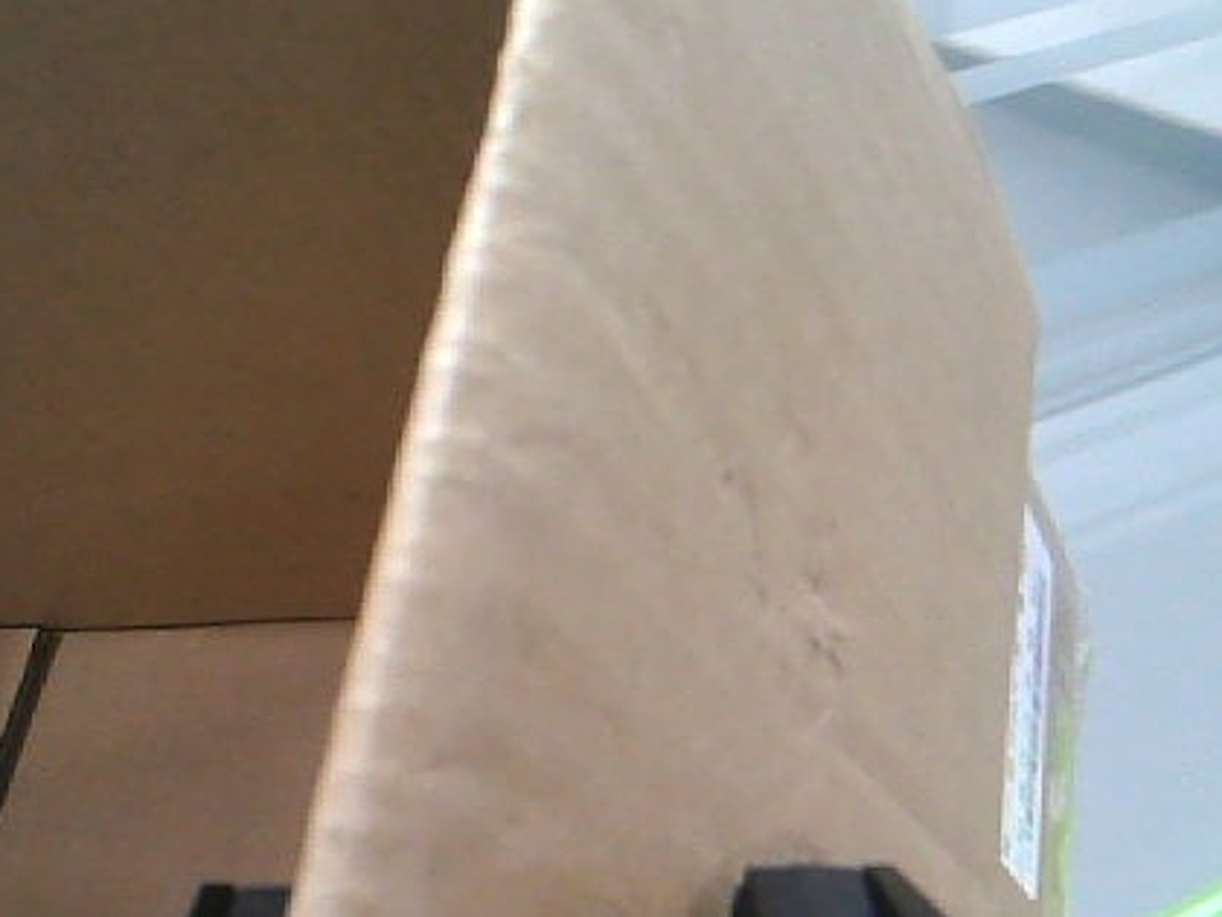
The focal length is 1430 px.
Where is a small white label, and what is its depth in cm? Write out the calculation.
Location: (1025, 793)
Edge pixels: (1020, 883), (1036, 522)
Apparent size = sqrt((1036 - 1020)^2 + (883 - 522)^2) = 361 px
Real size ≈ 5.6 cm
Distance = focal length * real size / apparent size = 1430 * 5.6 / 361 = 22.2 cm
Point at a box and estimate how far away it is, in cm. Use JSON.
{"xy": [59, 269], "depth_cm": 24.7}
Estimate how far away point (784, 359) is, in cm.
12.9
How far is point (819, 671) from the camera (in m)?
0.14
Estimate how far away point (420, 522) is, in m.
0.09
